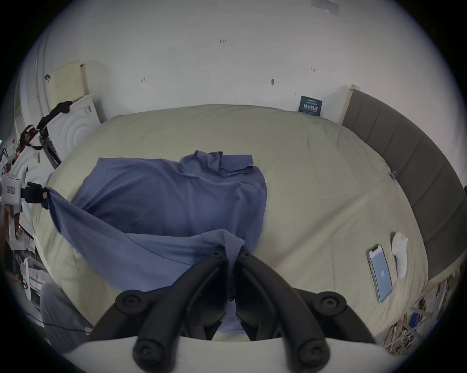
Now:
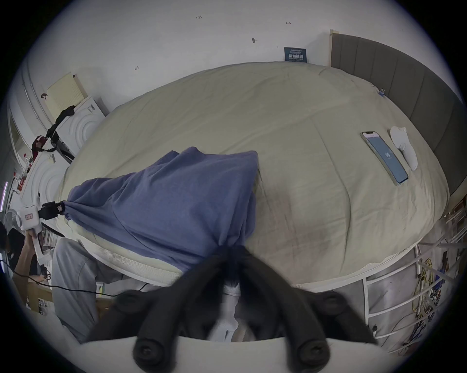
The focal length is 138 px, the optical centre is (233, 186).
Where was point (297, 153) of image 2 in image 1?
hidden
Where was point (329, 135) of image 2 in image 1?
[340, 267]
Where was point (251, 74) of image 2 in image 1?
[267, 135]
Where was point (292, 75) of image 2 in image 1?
[312, 147]
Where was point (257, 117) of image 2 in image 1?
[277, 238]
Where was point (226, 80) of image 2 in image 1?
[239, 139]
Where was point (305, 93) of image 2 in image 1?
[327, 191]
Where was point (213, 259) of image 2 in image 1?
on the gripper
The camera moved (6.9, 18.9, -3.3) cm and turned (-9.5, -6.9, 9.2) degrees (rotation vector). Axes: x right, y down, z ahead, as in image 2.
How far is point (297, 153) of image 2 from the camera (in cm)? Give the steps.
Same point in image 1: hidden, so can't triangulate
Depth by eye ≈ 20.3 cm
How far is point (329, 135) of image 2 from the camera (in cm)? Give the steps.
Same point in image 1: (340, 267)
Lens distortion: too large to triangulate
Depth by eye ≈ 21.3 cm
